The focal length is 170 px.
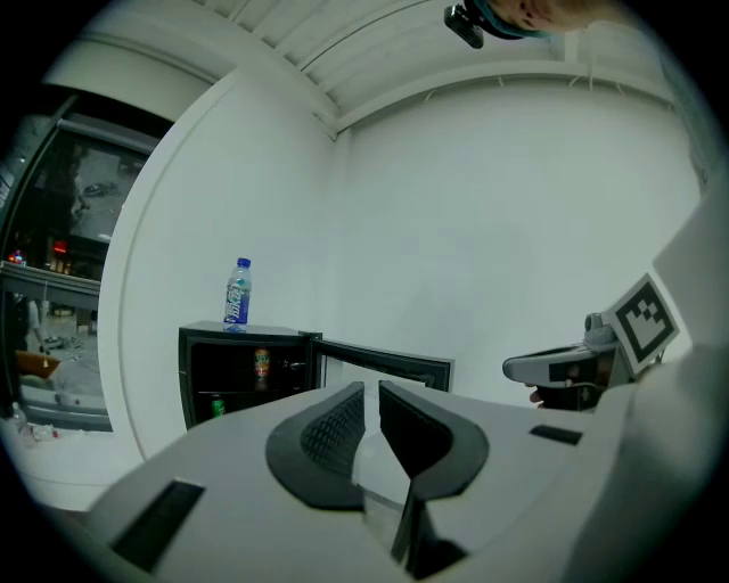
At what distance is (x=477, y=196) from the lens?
2.096 feet

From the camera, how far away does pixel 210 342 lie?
323 mm

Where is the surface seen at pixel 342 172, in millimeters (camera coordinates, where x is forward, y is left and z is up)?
(1118, 188, 904)

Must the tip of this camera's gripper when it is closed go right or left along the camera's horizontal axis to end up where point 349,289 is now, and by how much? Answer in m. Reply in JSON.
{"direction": "left", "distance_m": 0.111}

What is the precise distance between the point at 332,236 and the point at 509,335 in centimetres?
104.4

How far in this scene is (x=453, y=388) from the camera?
59.1cm

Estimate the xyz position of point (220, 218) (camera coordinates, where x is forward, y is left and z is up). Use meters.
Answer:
(0.607, 0.673, 0.347)

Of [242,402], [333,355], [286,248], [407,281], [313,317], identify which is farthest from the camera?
[313,317]

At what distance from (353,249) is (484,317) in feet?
2.436

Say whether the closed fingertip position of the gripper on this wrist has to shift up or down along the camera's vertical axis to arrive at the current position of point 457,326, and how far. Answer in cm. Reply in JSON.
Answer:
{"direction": "down", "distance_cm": 7.6}

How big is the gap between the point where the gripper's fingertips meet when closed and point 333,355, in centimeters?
34.8

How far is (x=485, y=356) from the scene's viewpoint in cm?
55.1

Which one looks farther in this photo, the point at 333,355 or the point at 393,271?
the point at 393,271

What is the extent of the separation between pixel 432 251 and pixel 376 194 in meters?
0.522

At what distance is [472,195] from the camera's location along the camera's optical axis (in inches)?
25.71

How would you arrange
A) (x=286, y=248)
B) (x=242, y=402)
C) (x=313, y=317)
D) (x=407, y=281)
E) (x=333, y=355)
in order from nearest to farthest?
(x=333, y=355) → (x=242, y=402) → (x=407, y=281) → (x=286, y=248) → (x=313, y=317)

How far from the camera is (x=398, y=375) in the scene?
0.979 feet

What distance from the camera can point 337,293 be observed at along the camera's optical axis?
3.248 ft

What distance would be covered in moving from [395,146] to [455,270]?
946mm

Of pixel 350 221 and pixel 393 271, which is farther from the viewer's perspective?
pixel 350 221

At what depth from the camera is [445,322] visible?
0.656m

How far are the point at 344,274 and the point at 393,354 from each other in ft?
2.376

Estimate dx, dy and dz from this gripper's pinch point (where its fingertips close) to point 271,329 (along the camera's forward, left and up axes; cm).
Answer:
(43.9, 34.3, -7.3)

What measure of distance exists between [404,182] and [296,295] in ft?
2.915

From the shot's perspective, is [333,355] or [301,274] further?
[301,274]

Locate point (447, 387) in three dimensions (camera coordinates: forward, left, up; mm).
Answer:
(239, -126, -150)

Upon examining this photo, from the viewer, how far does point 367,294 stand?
87.9 centimetres
